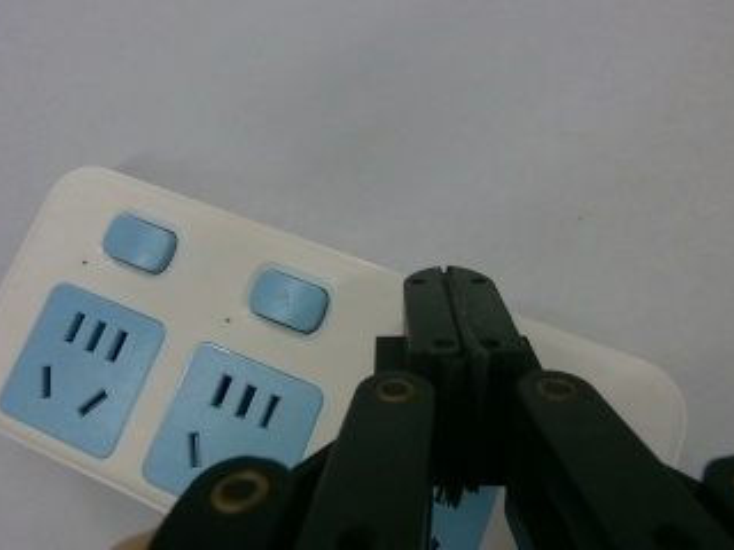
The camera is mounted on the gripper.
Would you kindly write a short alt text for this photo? A black gripper reaches over a white power strip with blue sockets and switches on a pale surface.
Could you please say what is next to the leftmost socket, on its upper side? A blue rocker switch
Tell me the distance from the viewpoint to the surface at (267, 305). The surface at (267, 305) sits about 120 mm away.
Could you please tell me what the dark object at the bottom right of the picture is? A black robotic gripper
